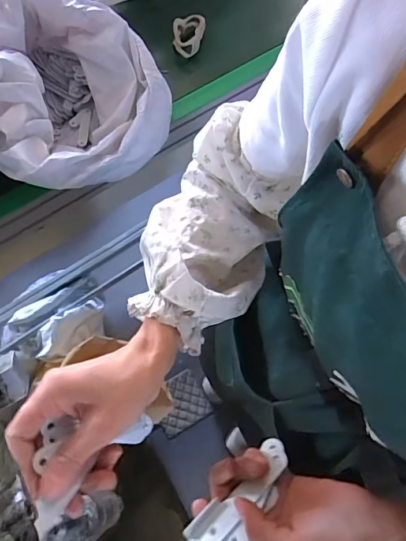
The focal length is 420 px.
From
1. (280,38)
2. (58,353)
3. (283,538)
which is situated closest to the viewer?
(283,538)

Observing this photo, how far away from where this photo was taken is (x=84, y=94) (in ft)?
2.432

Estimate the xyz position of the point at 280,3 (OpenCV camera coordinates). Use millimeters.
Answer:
(219, -749, 1091)

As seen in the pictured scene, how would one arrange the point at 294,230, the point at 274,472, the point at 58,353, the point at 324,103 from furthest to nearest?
the point at 58,353, the point at 274,472, the point at 294,230, the point at 324,103

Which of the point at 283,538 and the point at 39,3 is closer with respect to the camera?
the point at 283,538

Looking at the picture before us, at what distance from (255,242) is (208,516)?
0.748 ft

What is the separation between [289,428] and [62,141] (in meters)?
0.581

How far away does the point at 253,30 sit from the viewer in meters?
1.117

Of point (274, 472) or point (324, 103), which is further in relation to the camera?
point (274, 472)

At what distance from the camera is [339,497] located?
35.7 centimetres

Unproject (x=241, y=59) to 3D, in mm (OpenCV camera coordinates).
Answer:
(115, -623, 1163)

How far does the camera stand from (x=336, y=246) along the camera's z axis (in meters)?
0.251

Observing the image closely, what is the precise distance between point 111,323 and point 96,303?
0.101 metres

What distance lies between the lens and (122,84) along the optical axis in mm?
670

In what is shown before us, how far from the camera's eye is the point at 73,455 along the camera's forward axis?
0.309 metres

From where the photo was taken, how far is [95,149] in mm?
618

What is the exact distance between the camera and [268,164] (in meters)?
0.338

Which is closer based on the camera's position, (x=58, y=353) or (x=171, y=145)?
(x=171, y=145)

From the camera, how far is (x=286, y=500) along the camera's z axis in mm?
370

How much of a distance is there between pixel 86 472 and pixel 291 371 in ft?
0.730

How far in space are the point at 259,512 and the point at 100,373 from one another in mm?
159

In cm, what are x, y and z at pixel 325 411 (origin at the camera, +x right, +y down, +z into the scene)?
(11.7, 13.2, 44.3)

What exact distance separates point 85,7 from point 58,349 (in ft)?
3.176
